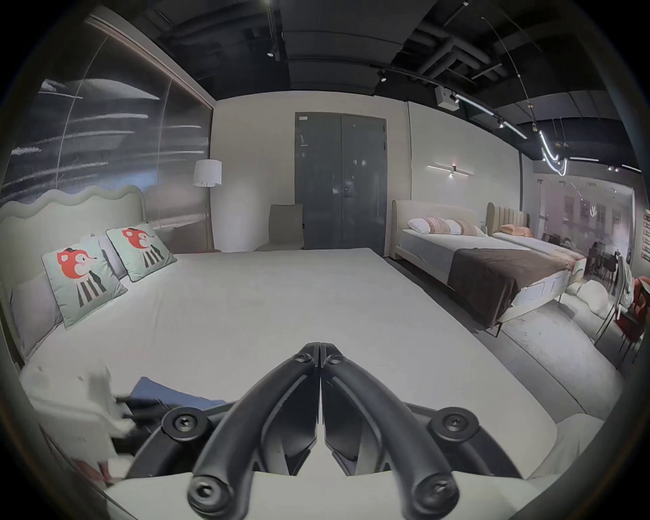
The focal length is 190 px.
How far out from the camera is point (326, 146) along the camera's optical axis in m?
2.59

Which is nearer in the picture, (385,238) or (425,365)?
(425,365)

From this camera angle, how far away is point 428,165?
8.997 ft

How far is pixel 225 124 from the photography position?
2292 millimetres

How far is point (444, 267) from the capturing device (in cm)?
170.7

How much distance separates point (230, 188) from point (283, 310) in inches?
105.84

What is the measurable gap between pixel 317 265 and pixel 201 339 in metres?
0.72

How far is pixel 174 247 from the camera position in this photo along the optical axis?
1.80 m

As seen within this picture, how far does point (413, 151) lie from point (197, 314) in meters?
3.49

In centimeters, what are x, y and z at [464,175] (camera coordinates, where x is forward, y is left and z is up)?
(283.1, -267.6, 163.8)

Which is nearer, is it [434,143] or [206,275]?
[206,275]

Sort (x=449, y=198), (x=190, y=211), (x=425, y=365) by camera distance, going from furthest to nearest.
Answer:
(x=449, y=198)
(x=190, y=211)
(x=425, y=365)

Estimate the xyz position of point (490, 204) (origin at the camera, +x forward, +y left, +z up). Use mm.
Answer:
(2979, -3497, 1190)

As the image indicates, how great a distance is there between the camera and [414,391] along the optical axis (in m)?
0.29

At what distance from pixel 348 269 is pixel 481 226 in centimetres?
381.8

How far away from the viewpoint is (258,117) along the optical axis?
233.3 centimetres

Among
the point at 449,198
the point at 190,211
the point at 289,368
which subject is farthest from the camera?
the point at 449,198

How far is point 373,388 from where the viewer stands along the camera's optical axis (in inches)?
2.60

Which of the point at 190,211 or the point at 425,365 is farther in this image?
the point at 190,211

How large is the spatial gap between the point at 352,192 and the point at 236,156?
6.231 ft

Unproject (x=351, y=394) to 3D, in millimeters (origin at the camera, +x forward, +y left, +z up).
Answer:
(66, -11, -54)

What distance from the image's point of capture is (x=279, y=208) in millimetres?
2021

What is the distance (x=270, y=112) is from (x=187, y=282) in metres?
2.87
